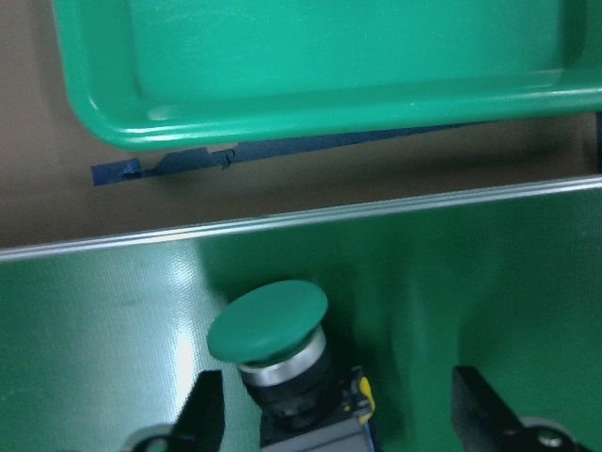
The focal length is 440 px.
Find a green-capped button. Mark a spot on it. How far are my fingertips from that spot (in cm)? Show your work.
Where the fingertips would meet: pixel (335, 383), depth ≈ 16.0 cm
Green-capped button: pixel (264, 324), depth ≈ 13.5 cm
Forward = object depth - fingertip depth = 13.5 - 16.0 = -2.5 cm
Right of the fingertips ≈ -2.4 cm
Down from the fingertips ≈ -2.7 cm
Straight-line distance = sqrt(forward^2 + right^2 + down^2) = sqrt((-2.5)^2 + (-2.4)^2 + (-2.7)^2) = 4.4 cm
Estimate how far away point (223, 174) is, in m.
0.217
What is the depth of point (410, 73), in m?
0.203
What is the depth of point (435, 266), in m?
0.151
